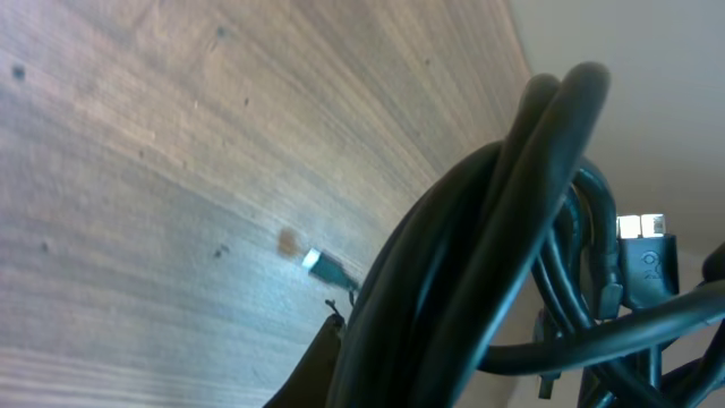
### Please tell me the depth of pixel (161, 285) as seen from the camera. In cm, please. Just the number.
24.7

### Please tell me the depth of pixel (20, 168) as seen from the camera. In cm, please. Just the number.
18.6

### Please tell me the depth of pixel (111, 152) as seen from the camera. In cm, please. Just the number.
21.1

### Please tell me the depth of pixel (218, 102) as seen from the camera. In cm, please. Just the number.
24.6

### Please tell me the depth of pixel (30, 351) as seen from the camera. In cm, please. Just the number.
20.6

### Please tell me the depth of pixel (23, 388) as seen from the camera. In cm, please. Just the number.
20.8

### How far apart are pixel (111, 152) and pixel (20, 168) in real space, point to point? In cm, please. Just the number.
4.0

